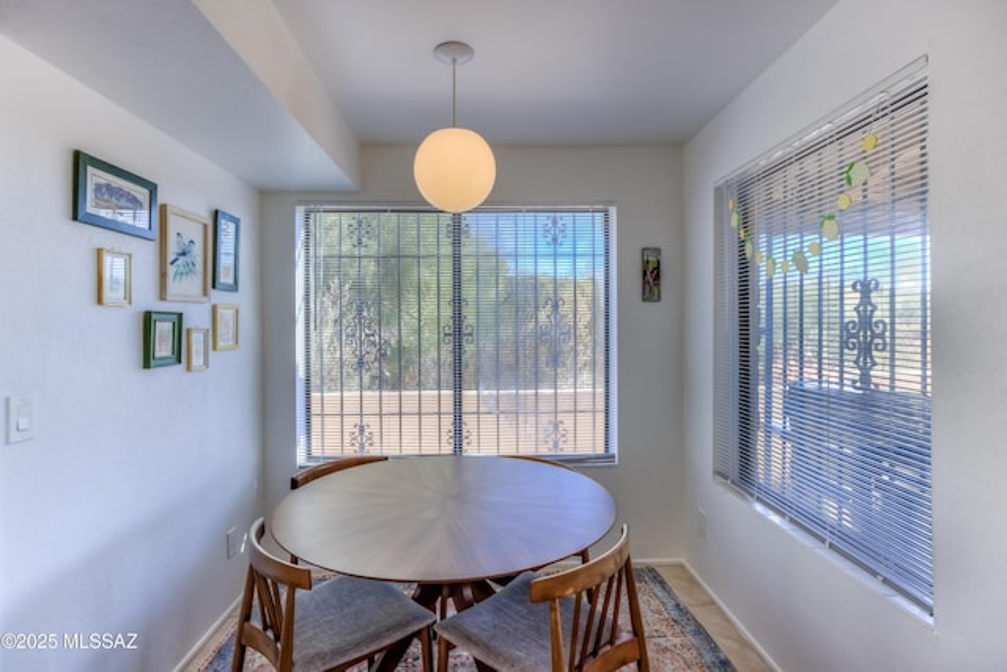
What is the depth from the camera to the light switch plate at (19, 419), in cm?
129.2
